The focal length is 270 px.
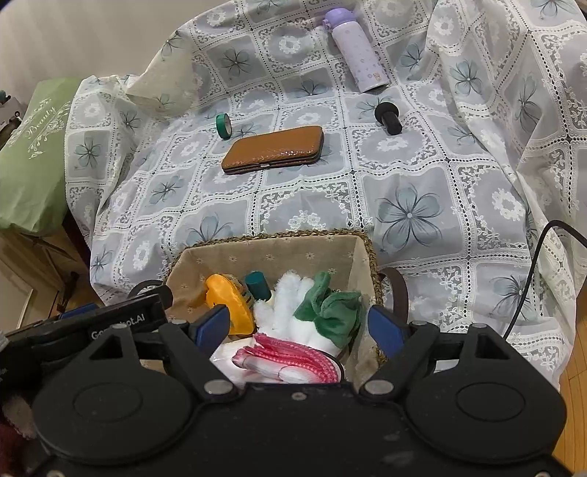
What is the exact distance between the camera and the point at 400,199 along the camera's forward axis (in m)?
0.281

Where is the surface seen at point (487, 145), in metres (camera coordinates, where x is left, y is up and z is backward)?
(-0.245, 0.130, -0.284)

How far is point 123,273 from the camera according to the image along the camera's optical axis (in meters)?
0.349

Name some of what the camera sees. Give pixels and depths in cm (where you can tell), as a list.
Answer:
- pouch (228,297): 27.9 cm
- pink-striped cloth (290,358): 19.4 cm
- green bow (339,313): 22.9 cm
- teal cylinder (259,286): 30.6 cm
- basket (276,238): 30.0 cm
- black cable (534,259)

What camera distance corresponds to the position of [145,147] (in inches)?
22.76

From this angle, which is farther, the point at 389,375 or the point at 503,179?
the point at 503,179

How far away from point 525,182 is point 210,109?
0.655 meters

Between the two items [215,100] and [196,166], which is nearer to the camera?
[196,166]

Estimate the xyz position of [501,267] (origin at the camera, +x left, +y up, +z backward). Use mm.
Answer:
(-212, -25, -234)

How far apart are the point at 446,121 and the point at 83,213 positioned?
666 mm

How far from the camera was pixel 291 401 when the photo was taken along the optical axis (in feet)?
0.173

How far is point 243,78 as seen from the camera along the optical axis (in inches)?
20.59

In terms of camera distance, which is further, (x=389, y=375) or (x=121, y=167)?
(x=121, y=167)

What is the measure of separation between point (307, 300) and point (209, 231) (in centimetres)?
15.7

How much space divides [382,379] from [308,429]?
0.078 ft

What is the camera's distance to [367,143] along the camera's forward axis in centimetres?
36.3

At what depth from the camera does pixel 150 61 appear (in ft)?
1.621

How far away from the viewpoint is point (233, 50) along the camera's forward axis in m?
0.457
